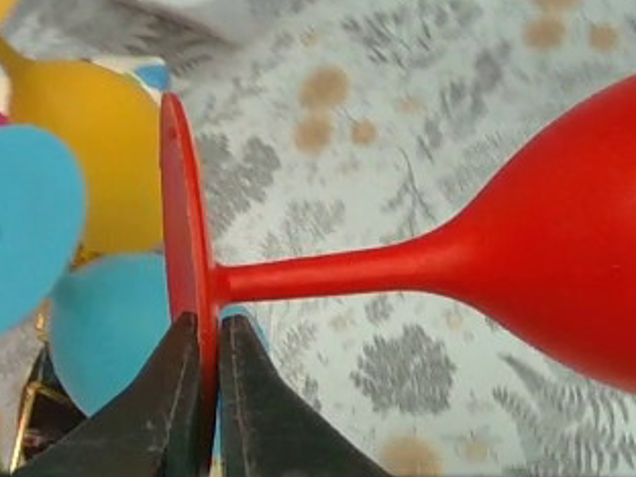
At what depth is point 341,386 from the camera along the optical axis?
0.506 metres

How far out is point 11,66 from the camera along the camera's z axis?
12.88 inches

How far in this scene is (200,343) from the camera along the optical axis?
123 millimetres

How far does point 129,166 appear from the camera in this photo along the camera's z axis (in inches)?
14.64

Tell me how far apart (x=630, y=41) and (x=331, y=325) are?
27.7cm

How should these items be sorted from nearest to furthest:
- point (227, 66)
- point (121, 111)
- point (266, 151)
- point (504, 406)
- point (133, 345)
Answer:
1. point (133, 345)
2. point (121, 111)
3. point (504, 406)
4. point (266, 151)
5. point (227, 66)

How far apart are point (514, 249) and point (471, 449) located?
1.128 feet

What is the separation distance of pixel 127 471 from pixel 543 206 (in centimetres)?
9.9

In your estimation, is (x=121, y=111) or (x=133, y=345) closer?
(x=133, y=345)

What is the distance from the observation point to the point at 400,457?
478 millimetres

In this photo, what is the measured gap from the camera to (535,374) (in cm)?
47.9

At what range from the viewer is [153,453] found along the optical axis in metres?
0.081

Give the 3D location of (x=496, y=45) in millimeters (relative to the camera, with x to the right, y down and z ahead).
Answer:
(126, -138, 583)

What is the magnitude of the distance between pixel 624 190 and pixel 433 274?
0.037 meters

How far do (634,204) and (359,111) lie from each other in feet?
1.502

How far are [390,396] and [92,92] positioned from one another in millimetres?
261

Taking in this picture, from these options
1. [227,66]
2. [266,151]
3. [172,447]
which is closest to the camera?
[172,447]

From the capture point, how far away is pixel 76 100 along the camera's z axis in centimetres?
34.9

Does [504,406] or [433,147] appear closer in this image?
[504,406]

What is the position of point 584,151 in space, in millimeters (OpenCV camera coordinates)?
(47, -16, 148)

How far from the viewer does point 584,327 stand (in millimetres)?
152

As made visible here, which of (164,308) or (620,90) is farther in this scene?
(164,308)

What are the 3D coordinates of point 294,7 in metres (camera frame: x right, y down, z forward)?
(-0.020, -0.190, 0.652)
